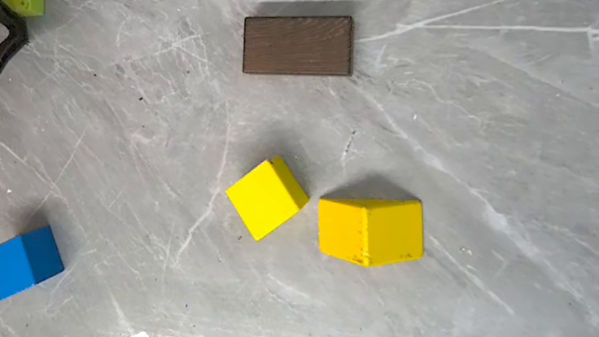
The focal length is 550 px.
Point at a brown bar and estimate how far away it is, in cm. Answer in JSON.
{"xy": [290, 45], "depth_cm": 30.0}
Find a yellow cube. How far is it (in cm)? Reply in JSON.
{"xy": [268, 197], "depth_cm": 28.6}
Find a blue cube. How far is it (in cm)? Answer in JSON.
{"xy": [24, 261], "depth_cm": 33.1}
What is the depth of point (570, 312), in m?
0.27
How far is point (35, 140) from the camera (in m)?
0.36
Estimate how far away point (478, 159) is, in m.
0.28
